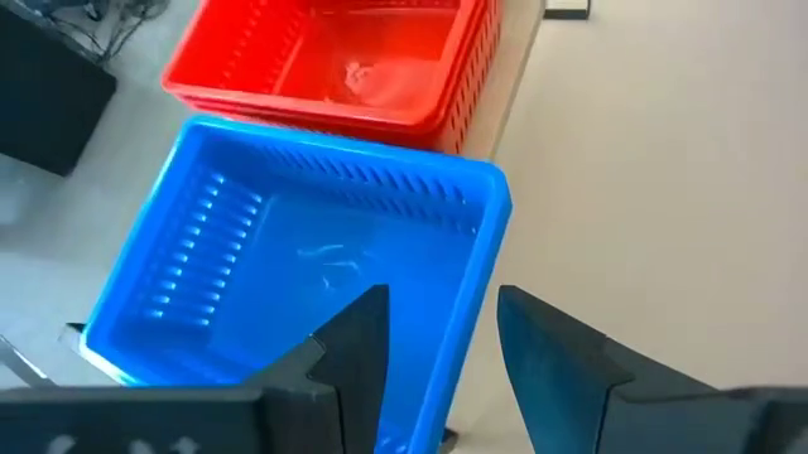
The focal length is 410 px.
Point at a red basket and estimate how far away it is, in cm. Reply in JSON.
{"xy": [268, 80], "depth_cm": 26.1}
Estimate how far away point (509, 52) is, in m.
0.225
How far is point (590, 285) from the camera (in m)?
0.310
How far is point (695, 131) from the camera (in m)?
0.314
